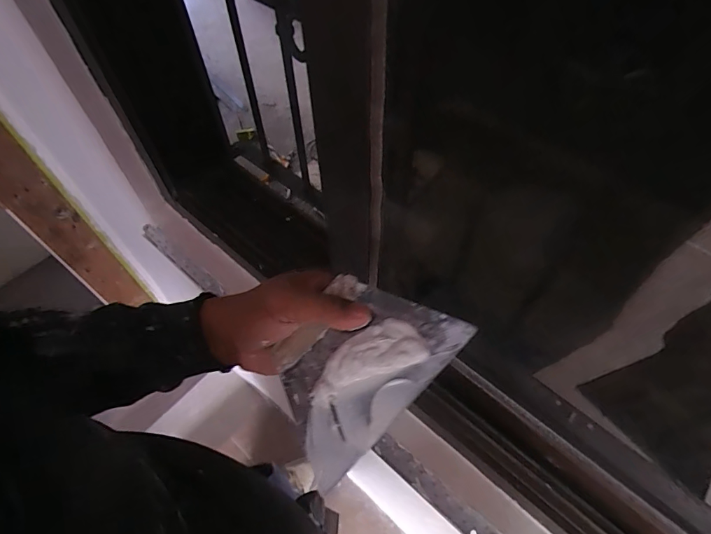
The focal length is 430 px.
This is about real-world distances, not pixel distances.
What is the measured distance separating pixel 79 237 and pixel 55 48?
1105 mm

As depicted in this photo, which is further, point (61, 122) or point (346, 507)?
point (346, 507)

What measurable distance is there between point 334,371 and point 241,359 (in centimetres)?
8.2

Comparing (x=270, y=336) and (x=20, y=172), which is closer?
(x=270, y=336)

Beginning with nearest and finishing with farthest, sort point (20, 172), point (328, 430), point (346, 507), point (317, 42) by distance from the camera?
point (328, 430), point (317, 42), point (20, 172), point (346, 507)

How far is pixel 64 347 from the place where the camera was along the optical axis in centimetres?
32.6

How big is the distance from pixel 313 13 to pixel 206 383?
1524 mm

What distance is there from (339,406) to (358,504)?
1.140 meters

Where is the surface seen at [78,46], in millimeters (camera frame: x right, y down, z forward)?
(-280, -222, 437)

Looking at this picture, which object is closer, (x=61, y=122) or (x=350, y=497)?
(x=61, y=122)

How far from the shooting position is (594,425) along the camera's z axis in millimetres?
507

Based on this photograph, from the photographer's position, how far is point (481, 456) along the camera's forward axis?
44.0 cm

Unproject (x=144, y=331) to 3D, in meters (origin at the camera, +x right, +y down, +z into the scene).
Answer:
(-0.160, 0.049, 0.327)

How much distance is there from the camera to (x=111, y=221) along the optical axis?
1.311 meters

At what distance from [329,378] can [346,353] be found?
0.067 feet

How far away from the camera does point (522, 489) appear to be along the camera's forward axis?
421 millimetres

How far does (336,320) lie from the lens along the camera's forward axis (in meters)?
0.302

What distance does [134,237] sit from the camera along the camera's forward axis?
1.376m

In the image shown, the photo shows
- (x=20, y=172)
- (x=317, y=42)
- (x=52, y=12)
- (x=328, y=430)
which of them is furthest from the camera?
(x=20, y=172)

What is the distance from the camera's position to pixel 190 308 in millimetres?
328

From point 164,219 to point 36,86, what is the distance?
0.431m

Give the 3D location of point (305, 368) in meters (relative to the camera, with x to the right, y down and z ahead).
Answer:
(-0.036, 0.073, 0.313)

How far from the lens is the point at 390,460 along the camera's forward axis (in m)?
0.485
